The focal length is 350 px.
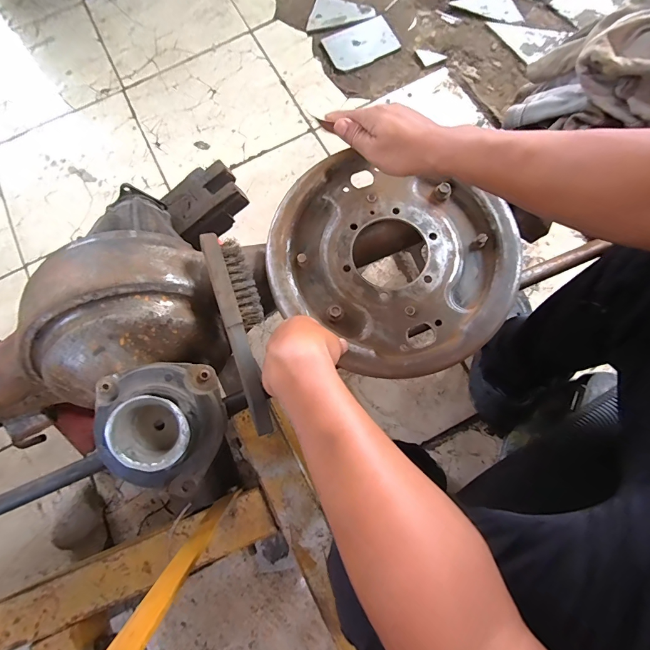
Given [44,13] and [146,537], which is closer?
[146,537]

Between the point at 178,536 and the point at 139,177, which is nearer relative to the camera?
the point at 178,536

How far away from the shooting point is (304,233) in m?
0.44

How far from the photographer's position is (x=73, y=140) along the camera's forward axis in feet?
2.97

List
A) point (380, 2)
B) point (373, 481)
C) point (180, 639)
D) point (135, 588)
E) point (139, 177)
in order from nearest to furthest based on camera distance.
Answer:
point (373, 481) → point (135, 588) → point (180, 639) → point (139, 177) → point (380, 2)

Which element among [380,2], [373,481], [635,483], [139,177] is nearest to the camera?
[373,481]

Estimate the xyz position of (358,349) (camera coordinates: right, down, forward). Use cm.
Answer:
(3.9, 2.8, 40.3)

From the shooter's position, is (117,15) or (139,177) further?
(117,15)

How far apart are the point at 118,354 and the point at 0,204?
81.0 centimetres

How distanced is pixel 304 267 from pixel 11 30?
49.96 inches

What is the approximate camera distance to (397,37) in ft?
3.08

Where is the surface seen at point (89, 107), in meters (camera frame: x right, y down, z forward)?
(-0.626, -0.578, 0.925)

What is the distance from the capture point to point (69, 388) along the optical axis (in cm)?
40.6

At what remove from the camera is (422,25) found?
0.96m

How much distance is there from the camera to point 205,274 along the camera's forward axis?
1.401ft

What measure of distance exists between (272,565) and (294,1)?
1.41 metres

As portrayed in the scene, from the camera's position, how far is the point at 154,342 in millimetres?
401

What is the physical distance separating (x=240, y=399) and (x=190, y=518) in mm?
284

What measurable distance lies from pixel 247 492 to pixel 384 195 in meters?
0.49

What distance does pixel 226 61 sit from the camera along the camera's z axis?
3.134 feet

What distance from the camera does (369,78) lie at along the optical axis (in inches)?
36.37

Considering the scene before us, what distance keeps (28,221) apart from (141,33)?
1.979ft

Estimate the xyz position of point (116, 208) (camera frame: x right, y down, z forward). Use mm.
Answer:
(-327, -183, 546)
